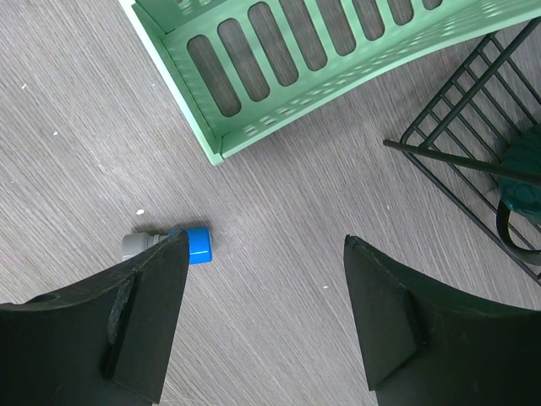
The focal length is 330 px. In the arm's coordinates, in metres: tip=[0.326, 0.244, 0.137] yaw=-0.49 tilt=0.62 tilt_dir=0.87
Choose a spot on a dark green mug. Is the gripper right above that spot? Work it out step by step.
Dark green mug: at (521, 198)
Spot straight below the gripper: (246, 185)
Gap right in the picture ≈ 0.210 m
Gap up in the picture ≈ -0.005 m
Picture right, in the arm's axes = (cos(yaw), sin(yaw)) = (cos(-0.49), sin(-0.49)) = (0.882, -0.471)
Picture up, in the arm's axes = (-sin(yaw), cos(yaw)) = (0.471, 0.882)
Move = gap right · picture right + gap up · picture up = 0.210 · (0.882, -0.471) + (-0.005) · (0.471, 0.882) = (0.183, -0.103) m
Target = tip + move = (0.326, 0.244) + (0.183, -0.103) = (0.509, 0.141) m
Distance to move = √(0.183² + (-0.103)²) = 0.210 m
Lined up (within 0.02 m)? 0.210 ≥ 0.02, so no
